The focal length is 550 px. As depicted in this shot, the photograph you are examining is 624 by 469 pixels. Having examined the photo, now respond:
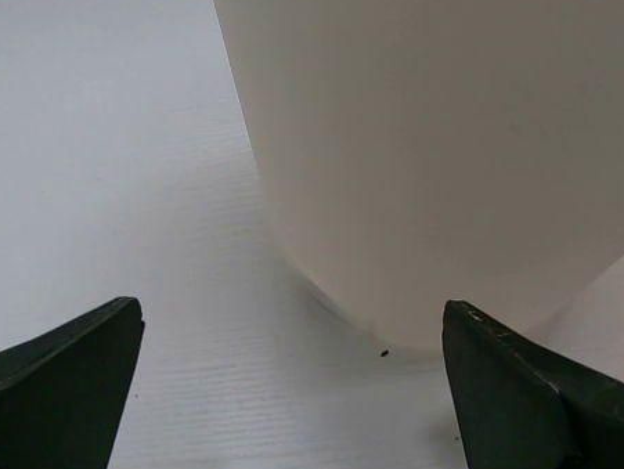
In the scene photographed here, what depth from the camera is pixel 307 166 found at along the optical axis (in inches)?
6.14

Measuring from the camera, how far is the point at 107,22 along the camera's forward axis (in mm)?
357

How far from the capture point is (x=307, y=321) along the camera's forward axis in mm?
242

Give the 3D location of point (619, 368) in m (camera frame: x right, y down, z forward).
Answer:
(0.129, 0.057, 0.226)

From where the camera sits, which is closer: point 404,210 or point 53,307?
point 404,210

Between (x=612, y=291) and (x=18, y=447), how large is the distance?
243 millimetres

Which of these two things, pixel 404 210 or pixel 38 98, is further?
pixel 38 98

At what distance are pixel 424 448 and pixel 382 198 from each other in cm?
11.6

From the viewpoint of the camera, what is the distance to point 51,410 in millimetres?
100

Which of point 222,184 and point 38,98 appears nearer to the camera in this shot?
point 222,184

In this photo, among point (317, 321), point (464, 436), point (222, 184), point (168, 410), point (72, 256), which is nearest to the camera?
point (464, 436)

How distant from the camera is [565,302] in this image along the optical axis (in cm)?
24.0

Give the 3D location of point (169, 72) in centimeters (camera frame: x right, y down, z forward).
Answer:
(-8.6, -9.8, 33.1)

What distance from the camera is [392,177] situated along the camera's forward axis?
5.46 inches

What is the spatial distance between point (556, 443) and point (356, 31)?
79 mm

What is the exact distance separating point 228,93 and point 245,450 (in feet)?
0.659

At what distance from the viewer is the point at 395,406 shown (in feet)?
0.723

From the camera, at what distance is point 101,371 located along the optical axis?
0.123 m

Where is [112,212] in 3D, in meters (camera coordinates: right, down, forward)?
(-0.102, -0.011, 0.277)

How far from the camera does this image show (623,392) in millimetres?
83

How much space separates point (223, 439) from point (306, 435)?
0.033 metres

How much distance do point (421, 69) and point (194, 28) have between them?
282mm

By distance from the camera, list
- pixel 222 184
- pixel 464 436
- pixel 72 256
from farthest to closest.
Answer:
pixel 222 184, pixel 72 256, pixel 464 436
